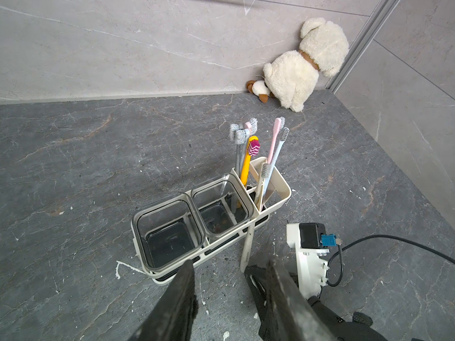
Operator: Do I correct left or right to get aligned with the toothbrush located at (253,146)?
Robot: right
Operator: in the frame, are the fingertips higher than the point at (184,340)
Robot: yes
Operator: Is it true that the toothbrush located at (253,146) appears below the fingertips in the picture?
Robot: no
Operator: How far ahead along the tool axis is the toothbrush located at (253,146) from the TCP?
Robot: approximately 158 mm
